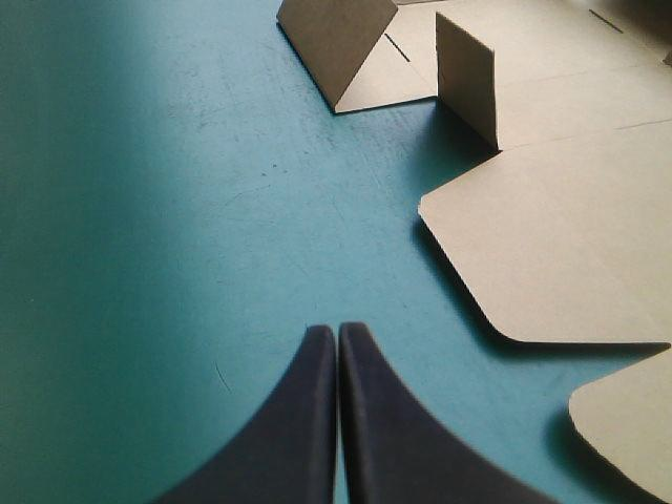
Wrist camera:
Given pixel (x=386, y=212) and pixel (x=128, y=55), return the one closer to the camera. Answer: Pixel (x=386, y=212)
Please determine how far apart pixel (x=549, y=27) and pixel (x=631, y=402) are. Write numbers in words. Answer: Nineteen inches
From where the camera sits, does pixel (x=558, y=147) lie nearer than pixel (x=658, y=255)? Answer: No
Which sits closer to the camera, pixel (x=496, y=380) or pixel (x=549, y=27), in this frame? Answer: Pixel (x=496, y=380)
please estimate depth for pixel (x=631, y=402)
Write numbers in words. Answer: Eleven inches
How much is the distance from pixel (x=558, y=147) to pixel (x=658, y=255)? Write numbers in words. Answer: Five inches
